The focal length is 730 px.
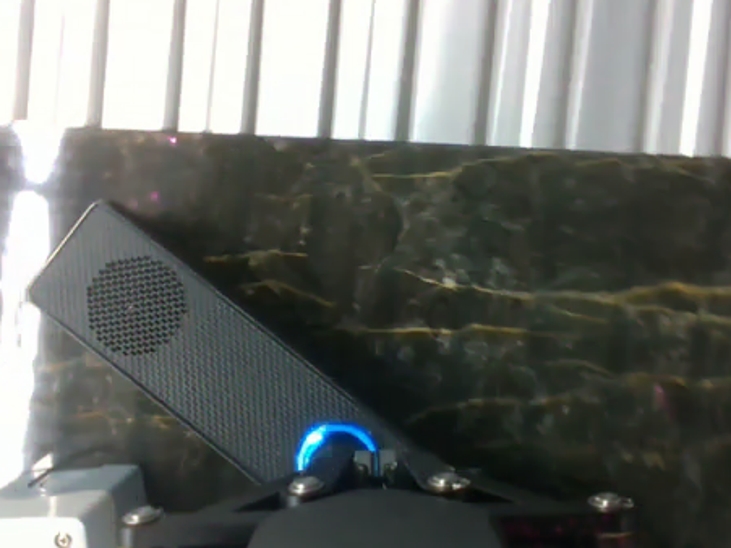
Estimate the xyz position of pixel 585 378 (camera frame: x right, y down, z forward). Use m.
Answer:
(0.111, 0.053, 0.367)

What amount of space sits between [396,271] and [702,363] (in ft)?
0.523

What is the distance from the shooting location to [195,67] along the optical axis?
1.231 ft

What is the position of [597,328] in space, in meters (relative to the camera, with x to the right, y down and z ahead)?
(0.116, 0.027, 0.365)

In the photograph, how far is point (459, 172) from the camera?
0.366 m

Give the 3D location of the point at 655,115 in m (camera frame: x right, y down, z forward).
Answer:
(0.144, -0.078, 0.359)

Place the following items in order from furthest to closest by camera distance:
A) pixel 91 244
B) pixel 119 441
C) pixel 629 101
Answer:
pixel 119 441 → pixel 629 101 → pixel 91 244

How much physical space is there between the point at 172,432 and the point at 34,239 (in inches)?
4.82

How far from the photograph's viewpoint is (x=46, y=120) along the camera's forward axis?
0.382 m

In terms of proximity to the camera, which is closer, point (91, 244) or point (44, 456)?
point (91, 244)

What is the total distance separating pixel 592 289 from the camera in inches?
14.33

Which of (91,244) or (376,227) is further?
(376,227)

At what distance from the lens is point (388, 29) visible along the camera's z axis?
0.367 meters

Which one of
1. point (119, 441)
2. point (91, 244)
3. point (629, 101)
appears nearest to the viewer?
point (91, 244)

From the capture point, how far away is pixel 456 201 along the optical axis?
367 mm

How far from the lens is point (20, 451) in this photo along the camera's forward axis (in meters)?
0.393

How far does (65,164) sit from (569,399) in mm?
284

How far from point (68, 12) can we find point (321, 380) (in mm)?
230

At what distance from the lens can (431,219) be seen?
1.210 ft

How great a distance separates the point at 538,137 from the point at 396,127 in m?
0.072

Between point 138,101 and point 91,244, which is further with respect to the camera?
point 138,101

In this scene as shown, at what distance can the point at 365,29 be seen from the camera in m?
0.367

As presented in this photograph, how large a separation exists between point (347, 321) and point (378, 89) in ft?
0.390
